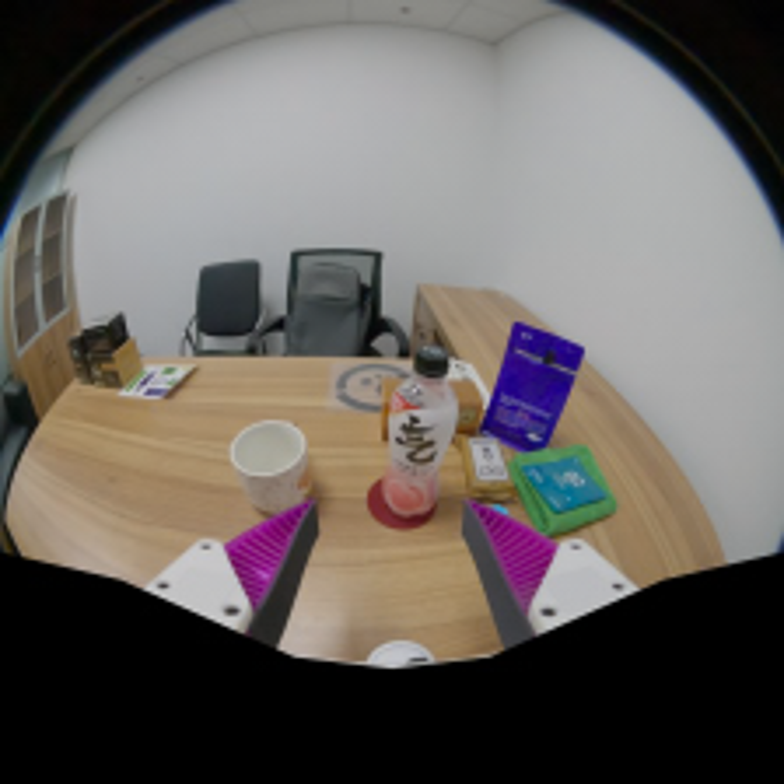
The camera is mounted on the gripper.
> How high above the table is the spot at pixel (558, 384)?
12.6cm
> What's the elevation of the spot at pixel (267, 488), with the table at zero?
6.8cm
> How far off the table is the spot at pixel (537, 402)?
8.6cm
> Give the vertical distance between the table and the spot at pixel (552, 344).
17.8cm
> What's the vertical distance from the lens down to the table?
32.5cm
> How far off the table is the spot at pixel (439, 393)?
18.1cm
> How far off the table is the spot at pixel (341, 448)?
0.0cm
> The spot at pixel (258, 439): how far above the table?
7.0cm
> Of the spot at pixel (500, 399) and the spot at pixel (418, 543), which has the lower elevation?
the spot at pixel (418, 543)
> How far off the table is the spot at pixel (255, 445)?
6.5cm
